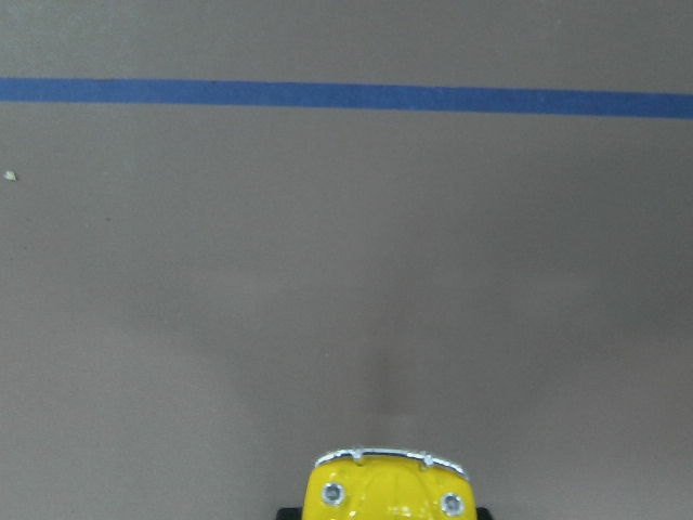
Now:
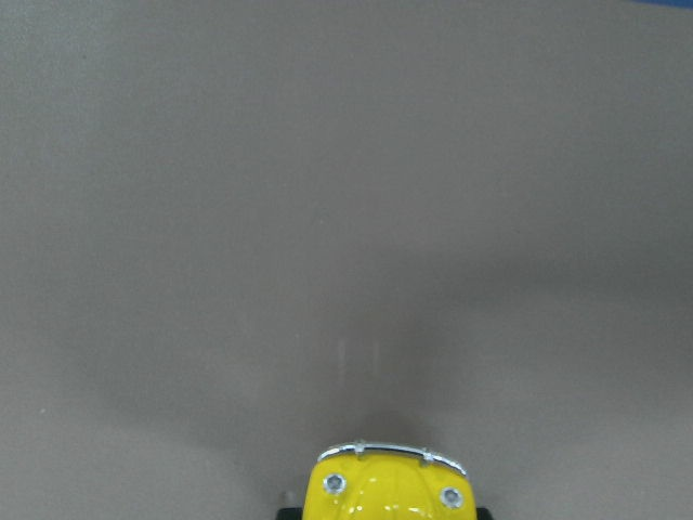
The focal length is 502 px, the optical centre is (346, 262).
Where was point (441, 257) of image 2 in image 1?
[438, 374]
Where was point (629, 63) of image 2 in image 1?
[612, 172]
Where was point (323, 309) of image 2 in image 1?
[334, 429]
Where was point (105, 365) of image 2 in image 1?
[151, 490]
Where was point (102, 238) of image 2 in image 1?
[138, 379]
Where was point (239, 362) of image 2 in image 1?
[264, 481]
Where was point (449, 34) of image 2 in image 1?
[435, 161]
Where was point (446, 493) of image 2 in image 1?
moved
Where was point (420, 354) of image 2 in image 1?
hidden
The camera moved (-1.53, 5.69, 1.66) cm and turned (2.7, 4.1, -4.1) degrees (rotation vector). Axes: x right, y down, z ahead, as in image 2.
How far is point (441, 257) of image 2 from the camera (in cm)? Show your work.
Match in image 1: (438, 374)
Lens distortion: small
With the camera's turn undone = (438, 374) rotated by (-2.7, -4.1, 4.1) degrees = (393, 403)
Disparity in y = 403 - 257 = 146 px
Pixels from centre = 403 - 262 = 141 px
Depth = (focal length · move down - pixels from centre · move ahead) / disparity = (502 · 5.69 - 141 · 1.66) / 146 = (2856.38 - 234.06) / 146 = 2622.32 / 146 = 18.0 cm
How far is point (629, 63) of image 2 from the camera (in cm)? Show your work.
Match in image 1: (612, 172)
Lens distortion: small
With the camera's turn undone = (612, 172) rotated by (-2.7, -4.1, 4.1) degrees = (571, 216)
Disparity in y = 216 - 63 = 153 px
Pixels from centre = 216 - 262 = -46 px
Depth = (focal length · move down - pixels from centre · move ahead) / disparity = (502 · 5.69 - (-46) · 1.66) / 153 = (2856.38 - (-76.36)) / 153 = 2932.74 / 153 = 19.2 cm
